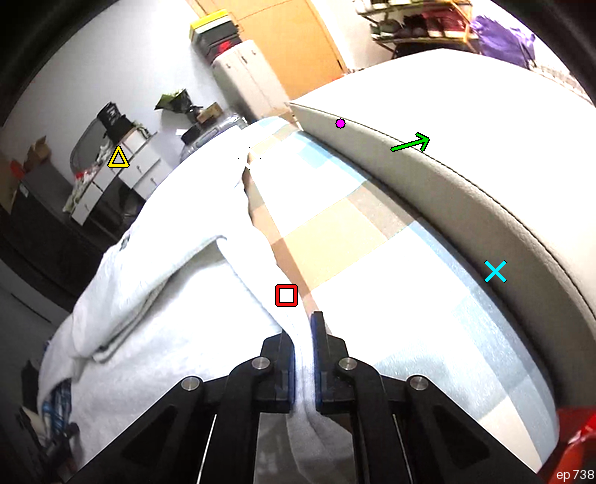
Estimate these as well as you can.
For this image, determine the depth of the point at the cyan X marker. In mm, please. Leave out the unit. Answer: 96
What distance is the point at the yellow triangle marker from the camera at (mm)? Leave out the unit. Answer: 1108
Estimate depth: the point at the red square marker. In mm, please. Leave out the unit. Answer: 130
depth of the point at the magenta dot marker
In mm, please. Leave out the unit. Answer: 179
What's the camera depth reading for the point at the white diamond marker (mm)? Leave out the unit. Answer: 328
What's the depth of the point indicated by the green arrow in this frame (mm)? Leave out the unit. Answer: 119
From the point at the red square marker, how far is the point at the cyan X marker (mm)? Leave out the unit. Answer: 124
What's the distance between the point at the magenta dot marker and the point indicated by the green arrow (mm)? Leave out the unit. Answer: 89
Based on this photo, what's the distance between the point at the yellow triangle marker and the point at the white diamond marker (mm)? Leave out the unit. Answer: 1554
